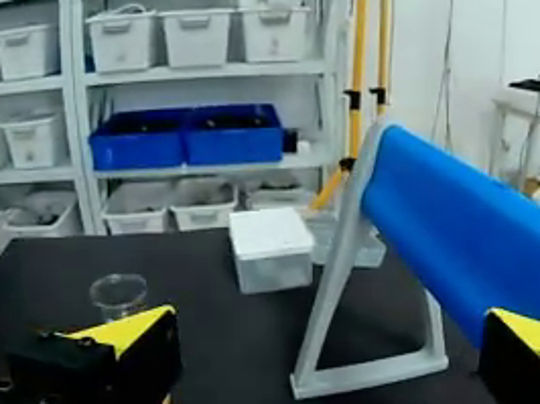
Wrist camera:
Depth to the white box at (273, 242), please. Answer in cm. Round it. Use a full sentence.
The white box at (273, 242) sits 56cm from the camera.
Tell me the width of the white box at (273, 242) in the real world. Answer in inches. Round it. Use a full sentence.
To fit around the white box at (273, 242), the fingers should spread 4in.
